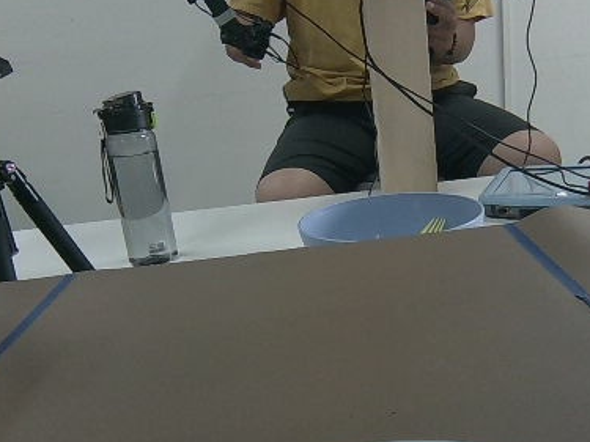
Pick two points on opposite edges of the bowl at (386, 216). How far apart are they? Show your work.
Real size ≈ 19.5 cm
Opposite edges: (300, 226), (480, 205)
Apparent size = sqrt((480 - 300)^2 + (226 - 205)^2) = 181 px
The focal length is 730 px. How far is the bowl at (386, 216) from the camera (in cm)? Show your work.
Depth = focal length * real size / apparent size = 730 * 19.5 / 181 = 78.6 cm
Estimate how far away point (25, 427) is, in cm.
40.0
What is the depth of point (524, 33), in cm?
244.1
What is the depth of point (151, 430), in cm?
38.4
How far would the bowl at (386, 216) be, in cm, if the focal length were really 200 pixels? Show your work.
Depth = focal length * real size / apparent size = 200 * 19.5 / 181 = 21.5 cm
